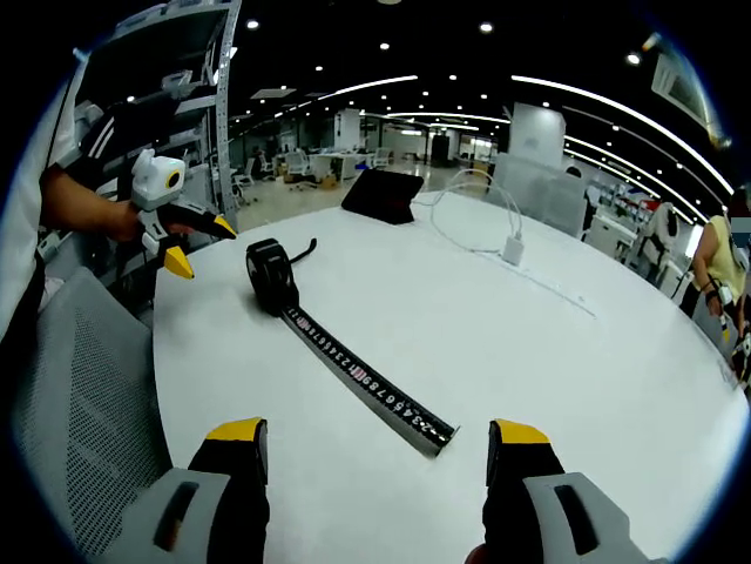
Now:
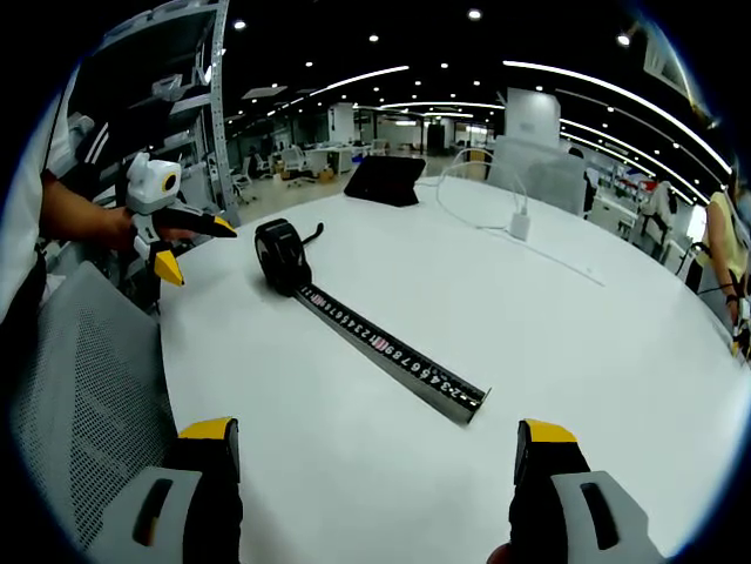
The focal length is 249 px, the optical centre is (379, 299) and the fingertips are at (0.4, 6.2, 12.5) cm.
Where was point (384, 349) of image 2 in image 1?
[361, 379]
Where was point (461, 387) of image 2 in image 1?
[432, 422]
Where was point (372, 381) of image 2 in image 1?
[349, 408]
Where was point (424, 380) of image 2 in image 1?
[397, 412]
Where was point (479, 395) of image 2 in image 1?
[448, 431]
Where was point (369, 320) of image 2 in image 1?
[349, 349]
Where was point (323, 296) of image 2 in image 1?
[308, 320]
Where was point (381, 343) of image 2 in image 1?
[360, 373]
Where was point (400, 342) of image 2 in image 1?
[377, 374]
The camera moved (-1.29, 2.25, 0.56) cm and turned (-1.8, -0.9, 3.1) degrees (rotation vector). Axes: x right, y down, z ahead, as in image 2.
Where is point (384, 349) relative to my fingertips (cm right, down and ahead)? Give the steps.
Match in image 1: (361, 379)
Lens distortion: too large to triangulate
Depth by eye ≈ 21.4 cm
Right of the camera = (x - centre x) * depth / focal length = (384 - 379) * 21.4 / 249 = 0.4 cm
Down from the camera = (y - centre y) * depth / focal length = (349 - 299) * 21.4 / 249 = 4.3 cm
Offset = (right, down, depth) - fingertips = (0.4, 4.3, 21.4) - (0.4, 6.2, 12.5) = (0.0, -1.9, 8.9) cm
Is that point where the fingertips would close? no
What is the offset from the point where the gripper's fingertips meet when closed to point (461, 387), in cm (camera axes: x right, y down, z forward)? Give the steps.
Match in image 1: (432, 422)
Lens distortion: too large to triangulate
Depth by eye ≈ 17.4 cm
Right of the camera ≈ 6.3 cm
Down from the camera ≈ 6.7 cm
Offset = (right, down, depth) - fingertips = (6.3, 6.7, 17.4) - (0.4, 6.2, 12.5) = (5.9, 0.5, 4.9) cm
Is that point where the fingertips would close? no
